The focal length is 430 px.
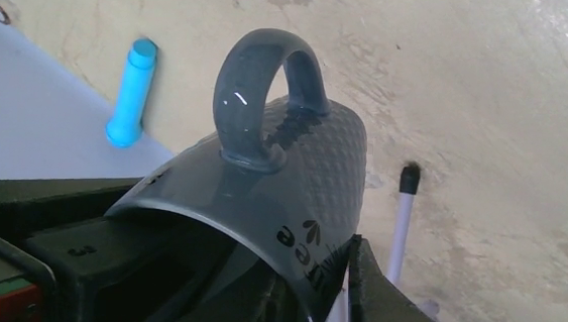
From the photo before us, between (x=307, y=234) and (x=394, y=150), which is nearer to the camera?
(x=307, y=234)

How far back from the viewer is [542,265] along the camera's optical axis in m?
0.401

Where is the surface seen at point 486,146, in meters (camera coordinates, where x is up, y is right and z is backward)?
(0.012, 0.172, -0.347)

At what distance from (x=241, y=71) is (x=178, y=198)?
35 millimetres

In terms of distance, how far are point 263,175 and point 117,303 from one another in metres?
0.047

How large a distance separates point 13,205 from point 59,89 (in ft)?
2.269

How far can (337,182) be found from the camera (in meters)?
0.143

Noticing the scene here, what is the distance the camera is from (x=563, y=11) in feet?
0.808

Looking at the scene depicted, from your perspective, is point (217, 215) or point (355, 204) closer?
point (217, 215)

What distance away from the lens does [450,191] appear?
0.406 m

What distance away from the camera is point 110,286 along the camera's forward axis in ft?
0.316

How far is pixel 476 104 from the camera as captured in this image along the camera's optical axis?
1.070ft

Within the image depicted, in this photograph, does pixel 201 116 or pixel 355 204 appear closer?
pixel 355 204

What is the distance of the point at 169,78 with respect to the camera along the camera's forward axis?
22.00 inches

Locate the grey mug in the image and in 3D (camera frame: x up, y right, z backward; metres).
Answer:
(296,172), at (-0.003, 0.004, -0.129)

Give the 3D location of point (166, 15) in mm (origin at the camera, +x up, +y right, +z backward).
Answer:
(151, -119, -478)

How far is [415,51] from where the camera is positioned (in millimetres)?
328

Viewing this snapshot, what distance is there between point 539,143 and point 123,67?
20.14 inches
